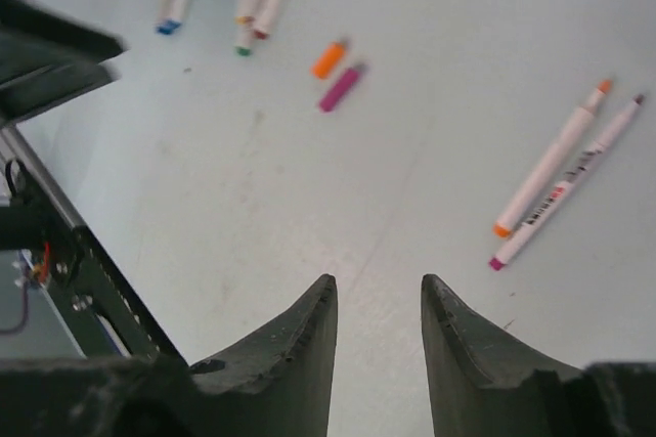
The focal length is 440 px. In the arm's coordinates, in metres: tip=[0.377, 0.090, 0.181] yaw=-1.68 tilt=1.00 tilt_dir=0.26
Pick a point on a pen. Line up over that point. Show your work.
Pen: pixel (588, 160)
Spot straight below the gripper: (503, 260)
Offset right in the picture ≈ 0.052 m
Offset up in the picture ≈ 0.060 m
Picture right, in the arm's axes = (cos(yaw), sin(yaw)) = (cos(-1.68), sin(-1.68)) = (-0.109, -0.994)
Picture up, in the arm's axes = (-sin(yaw), cos(yaw)) = (0.994, -0.109)
Move = offset right × picture right + offset up × picture up = 0.052 × (-0.109, -0.994) + 0.060 × (0.994, -0.109) = (0.054, -0.058) m
Goal = tip + move = (0.377, 0.090) + (0.054, -0.058) = (0.431, 0.032) m
Length of the move = √(0.054² + (-0.058)²) = 0.079 m
Already lined up (within 0.02 m)? 0.079 ≥ 0.02, so no
